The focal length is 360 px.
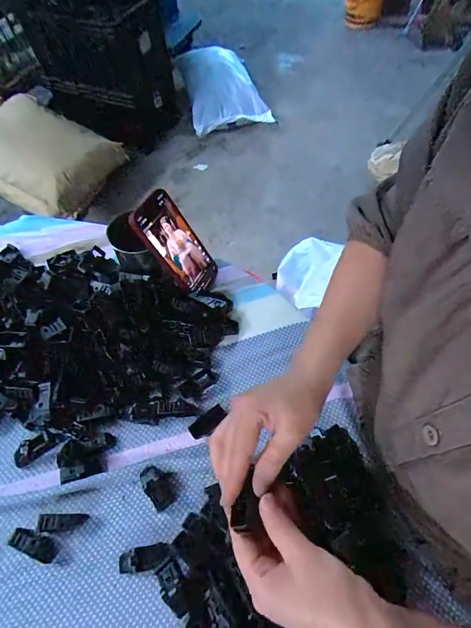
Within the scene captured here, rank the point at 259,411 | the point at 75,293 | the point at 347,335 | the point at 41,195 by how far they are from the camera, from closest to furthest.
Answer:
the point at 259,411, the point at 347,335, the point at 75,293, the point at 41,195

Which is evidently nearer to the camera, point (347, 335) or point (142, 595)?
point (347, 335)

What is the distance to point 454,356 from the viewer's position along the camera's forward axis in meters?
0.216

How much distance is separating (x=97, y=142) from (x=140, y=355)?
1855 millimetres

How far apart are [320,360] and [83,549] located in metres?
0.337

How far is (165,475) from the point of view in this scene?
16.96 inches

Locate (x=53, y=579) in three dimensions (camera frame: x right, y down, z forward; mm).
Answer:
(-195, 285, 389)

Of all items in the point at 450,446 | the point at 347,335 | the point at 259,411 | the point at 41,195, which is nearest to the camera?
the point at 450,446

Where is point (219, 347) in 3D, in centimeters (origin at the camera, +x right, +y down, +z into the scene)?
(-2.4, 4.9, 52.5)

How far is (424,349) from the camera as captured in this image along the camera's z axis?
9.37 inches

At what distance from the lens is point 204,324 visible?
0.530 metres

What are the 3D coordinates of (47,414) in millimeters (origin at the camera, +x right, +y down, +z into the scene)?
(-235, 126, 453)

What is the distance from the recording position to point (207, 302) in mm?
532

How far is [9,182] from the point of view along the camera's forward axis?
1.761 meters

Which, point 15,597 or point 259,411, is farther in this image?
point 15,597

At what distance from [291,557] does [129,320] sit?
1.146ft

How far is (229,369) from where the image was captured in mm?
508

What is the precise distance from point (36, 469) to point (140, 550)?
0.546 ft

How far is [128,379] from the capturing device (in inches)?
18.98

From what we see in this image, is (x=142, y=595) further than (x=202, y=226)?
No

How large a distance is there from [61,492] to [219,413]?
205 millimetres

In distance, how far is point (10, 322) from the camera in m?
0.497

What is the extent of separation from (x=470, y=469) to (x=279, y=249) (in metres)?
1.790
